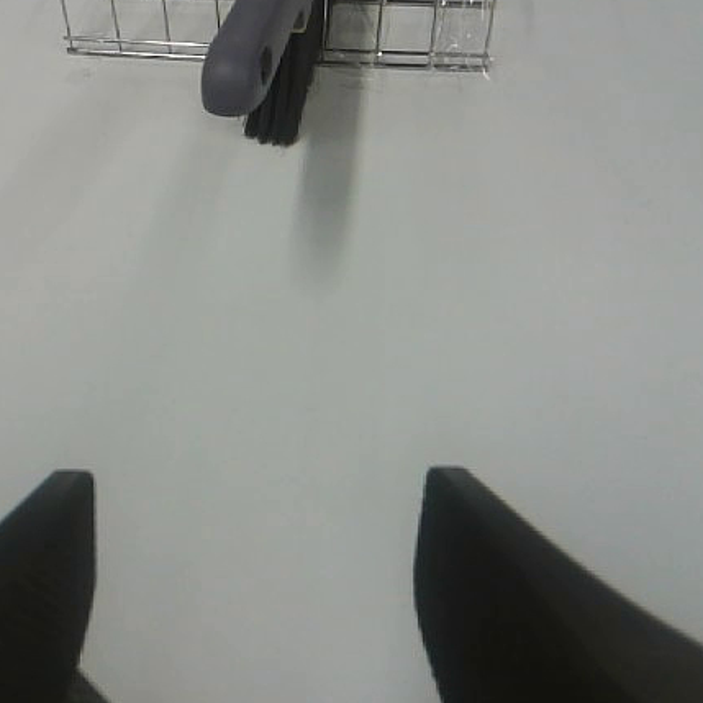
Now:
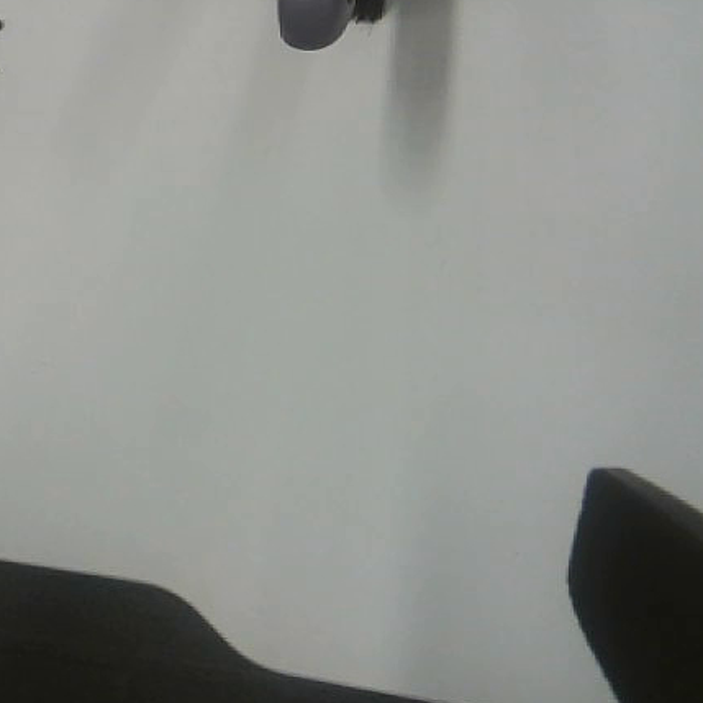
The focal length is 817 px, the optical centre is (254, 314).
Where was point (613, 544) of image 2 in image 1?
on the gripper
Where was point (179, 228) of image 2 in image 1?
[95, 302]
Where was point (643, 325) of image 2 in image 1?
[521, 402]
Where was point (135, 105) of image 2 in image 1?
[64, 198]
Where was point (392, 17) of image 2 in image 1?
[304, 144]
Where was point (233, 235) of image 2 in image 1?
[147, 309]
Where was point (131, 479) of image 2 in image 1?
hidden
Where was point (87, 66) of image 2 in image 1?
[23, 163]
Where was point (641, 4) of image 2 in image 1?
[514, 149]
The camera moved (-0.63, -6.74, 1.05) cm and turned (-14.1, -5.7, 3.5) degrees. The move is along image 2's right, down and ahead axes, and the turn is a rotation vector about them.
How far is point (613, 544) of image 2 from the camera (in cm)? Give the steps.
Match in image 1: it moves with the camera, so can't triangulate
Depth by eye ≈ 11.0 cm
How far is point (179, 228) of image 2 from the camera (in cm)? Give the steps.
Match in image 1: (95, 302)
Lens distortion: small
With the camera's turn undone = (95, 302) rotated by (14.1, 5.7, -3.5) degrees = (168, 105)
Shift in y = 105 − 228 = -123 px
Pixels from centre = 105 − 314 = -209 px
Depth = (focal length × move down − pixels from centre × move ahead) ÷ shift = (817 × (-6.74) − (-209) × 1.05) ÷ (-123) = (-5506.58 − (-219.45)) ÷ (-123) = -5287.13 ÷ (-123) = 43.0 cm
